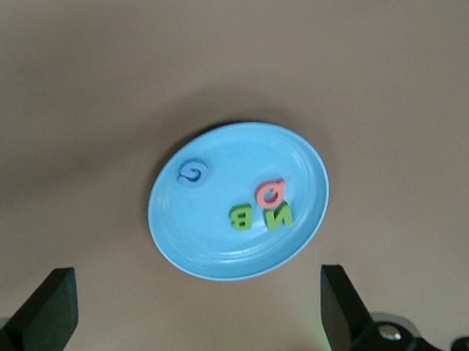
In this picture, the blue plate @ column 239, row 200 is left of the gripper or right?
right
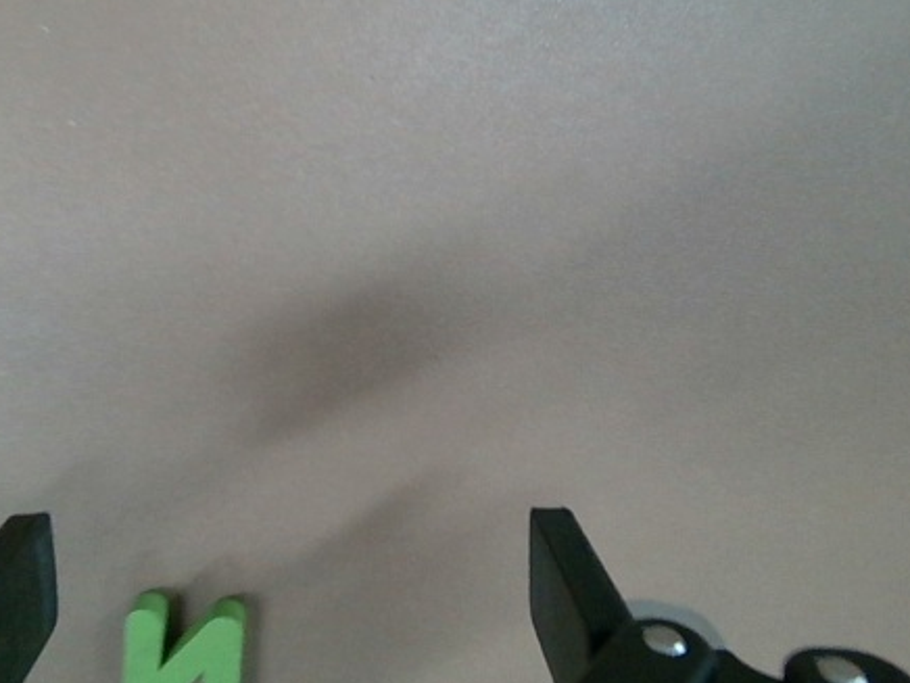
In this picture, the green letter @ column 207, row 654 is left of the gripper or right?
left
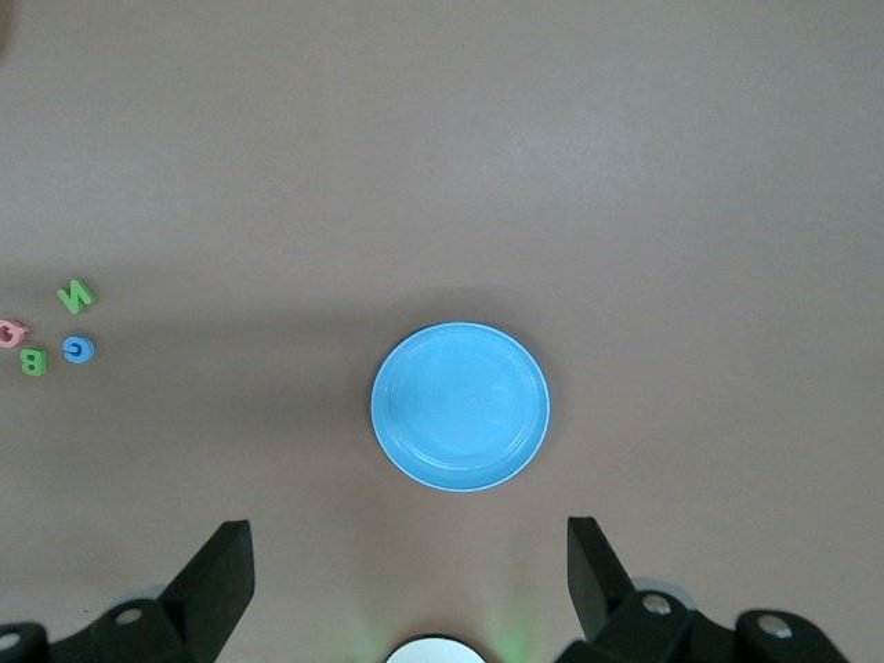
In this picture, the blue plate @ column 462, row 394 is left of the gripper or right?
right
